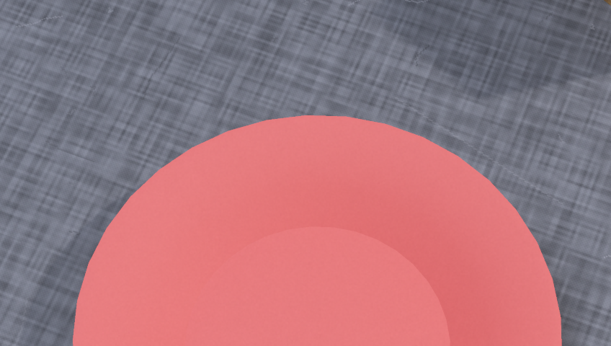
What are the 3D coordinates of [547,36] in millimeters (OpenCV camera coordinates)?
(81, -45, 563)

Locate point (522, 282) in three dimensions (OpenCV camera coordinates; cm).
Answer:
(6.5, 3.3, 50.5)

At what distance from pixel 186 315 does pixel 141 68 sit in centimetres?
9.2

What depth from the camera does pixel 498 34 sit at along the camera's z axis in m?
0.563

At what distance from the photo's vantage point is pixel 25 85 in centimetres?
55.7

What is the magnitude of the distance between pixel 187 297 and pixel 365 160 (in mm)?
70

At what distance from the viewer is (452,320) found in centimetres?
51.2

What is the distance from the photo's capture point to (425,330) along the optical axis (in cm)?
51.1

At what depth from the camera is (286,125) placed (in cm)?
52.8

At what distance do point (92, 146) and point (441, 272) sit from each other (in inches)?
4.74

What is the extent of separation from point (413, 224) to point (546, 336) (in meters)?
0.056

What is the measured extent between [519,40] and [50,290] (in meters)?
0.174

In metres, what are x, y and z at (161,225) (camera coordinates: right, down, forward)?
(-0.044, 0.016, 0.517)

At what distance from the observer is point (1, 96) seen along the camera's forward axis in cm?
55.5

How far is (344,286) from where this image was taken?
1.701 ft

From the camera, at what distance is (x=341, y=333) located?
511mm

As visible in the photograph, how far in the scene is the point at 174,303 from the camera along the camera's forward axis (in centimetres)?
51.3

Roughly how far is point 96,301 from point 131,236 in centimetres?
2.4
